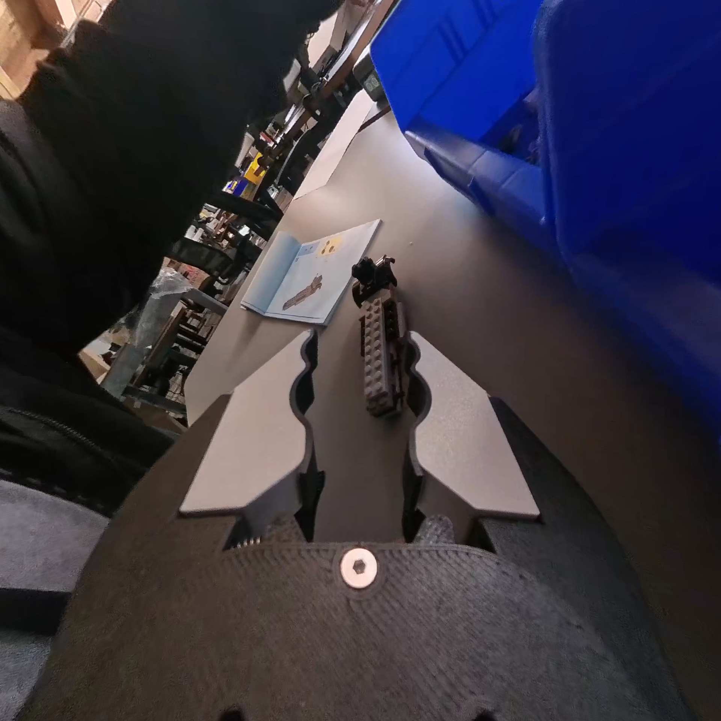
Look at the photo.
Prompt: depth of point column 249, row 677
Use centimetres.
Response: 4.0 centimetres

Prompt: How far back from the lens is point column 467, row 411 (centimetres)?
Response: 8.9 centimetres

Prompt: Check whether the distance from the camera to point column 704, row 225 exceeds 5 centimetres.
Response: Yes

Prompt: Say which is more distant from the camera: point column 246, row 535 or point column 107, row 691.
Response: Point column 246, row 535

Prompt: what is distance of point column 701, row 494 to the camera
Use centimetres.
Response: 8.7 centimetres

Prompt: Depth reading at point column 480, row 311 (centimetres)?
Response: 17.1 centimetres

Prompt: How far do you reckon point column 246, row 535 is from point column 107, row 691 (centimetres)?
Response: 2.8 centimetres

